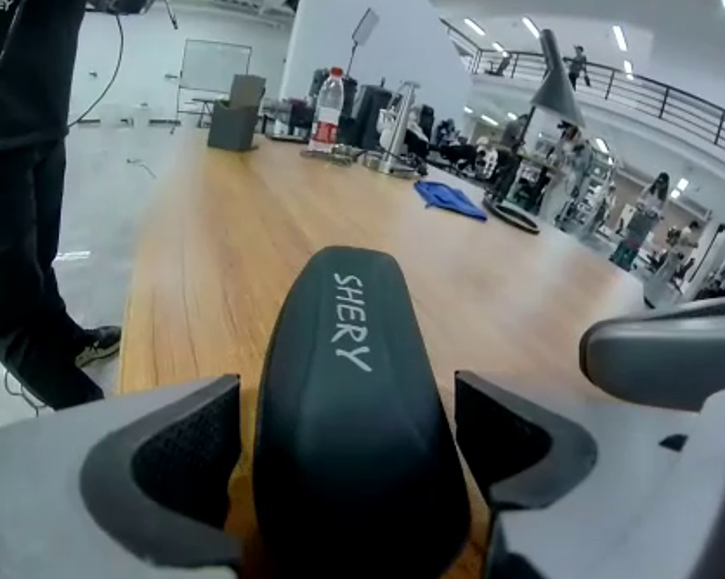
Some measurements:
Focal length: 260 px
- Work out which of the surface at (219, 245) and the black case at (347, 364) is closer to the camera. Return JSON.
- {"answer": "black case at (347, 364)"}
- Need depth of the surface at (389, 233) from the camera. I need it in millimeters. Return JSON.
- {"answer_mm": 319}
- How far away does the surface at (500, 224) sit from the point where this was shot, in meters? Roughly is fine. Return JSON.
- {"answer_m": 0.53}
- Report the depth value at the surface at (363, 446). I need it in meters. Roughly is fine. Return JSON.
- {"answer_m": 0.08}
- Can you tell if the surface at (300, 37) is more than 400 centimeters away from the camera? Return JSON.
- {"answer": false}
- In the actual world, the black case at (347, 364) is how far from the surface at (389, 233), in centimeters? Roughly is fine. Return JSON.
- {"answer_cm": 24}
